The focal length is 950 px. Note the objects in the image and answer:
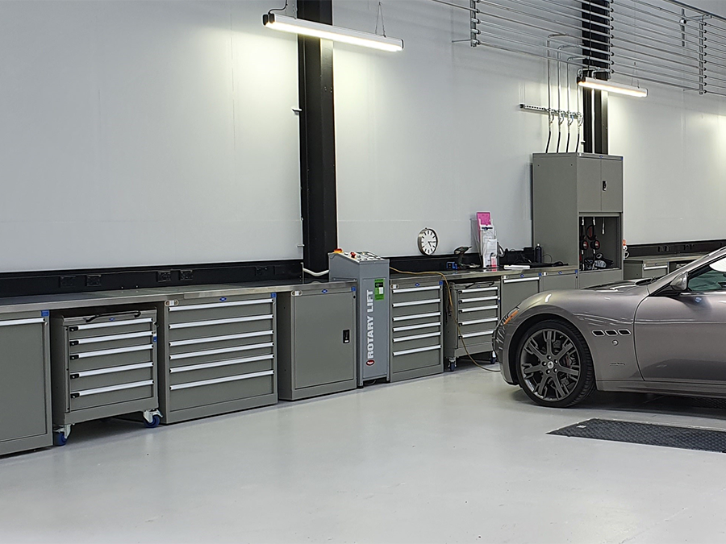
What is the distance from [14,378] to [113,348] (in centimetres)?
63

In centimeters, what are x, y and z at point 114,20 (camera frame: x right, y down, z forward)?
(-165, -167, 632)

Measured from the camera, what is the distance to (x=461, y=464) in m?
4.72

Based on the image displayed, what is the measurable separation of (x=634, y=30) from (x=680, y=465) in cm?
814

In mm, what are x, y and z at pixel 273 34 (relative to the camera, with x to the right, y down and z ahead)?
(-692, -1847, 7382)

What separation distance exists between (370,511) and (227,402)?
2.49 metres

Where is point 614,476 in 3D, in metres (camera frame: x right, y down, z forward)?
(1.17, 0.95, 4.41)

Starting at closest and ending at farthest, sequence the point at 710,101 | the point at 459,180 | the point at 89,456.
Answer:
1. the point at 89,456
2. the point at 459,180
3. the point at 710,101

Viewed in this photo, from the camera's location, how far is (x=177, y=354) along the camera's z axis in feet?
19.4

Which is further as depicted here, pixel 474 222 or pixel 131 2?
pixel 474 222

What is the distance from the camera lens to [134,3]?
21.1ft

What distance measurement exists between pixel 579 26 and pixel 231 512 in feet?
26.6

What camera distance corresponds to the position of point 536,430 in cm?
549

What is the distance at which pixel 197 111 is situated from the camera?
685 cm

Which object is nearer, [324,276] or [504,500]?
[504,500]

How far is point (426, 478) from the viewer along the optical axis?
14.6ft

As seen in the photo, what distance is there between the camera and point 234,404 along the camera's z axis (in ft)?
20.6

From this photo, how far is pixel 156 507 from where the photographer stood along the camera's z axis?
13.4 ft

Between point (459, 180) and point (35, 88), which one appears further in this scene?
point (459, 180)

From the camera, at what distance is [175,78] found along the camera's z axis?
6698mm

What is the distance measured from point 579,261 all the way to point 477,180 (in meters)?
1.45

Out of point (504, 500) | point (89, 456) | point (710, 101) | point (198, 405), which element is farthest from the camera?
point (710, 101)

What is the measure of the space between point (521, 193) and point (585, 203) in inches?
26.0
